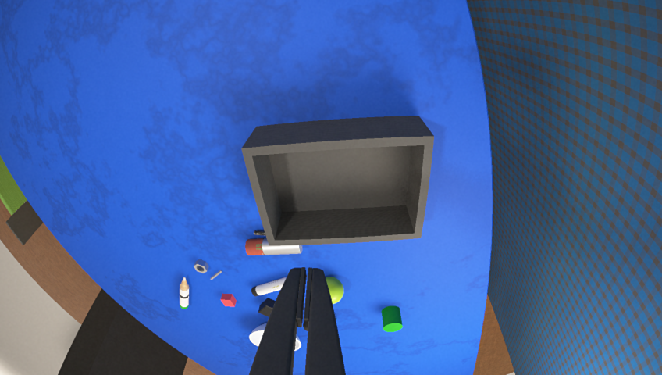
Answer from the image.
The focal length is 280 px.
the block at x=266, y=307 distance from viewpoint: 0.415 m.
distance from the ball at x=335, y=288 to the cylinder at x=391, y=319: 0.130 m.
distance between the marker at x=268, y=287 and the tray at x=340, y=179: 0.209 m.
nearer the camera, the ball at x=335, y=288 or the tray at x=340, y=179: The tray.
